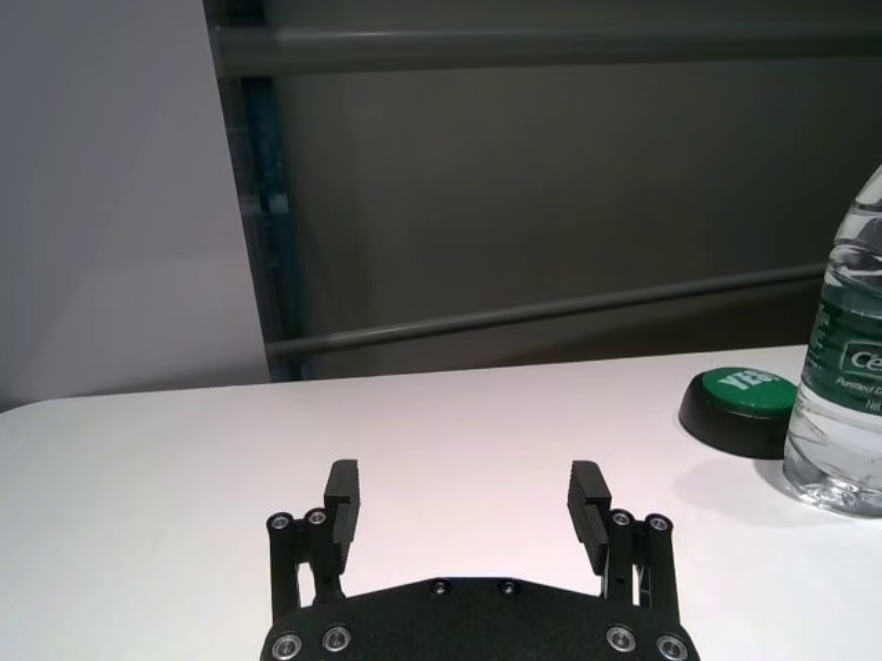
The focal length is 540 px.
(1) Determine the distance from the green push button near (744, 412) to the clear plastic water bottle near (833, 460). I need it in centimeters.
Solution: 6.1cm
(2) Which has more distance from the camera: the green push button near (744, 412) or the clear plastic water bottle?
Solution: the green push button
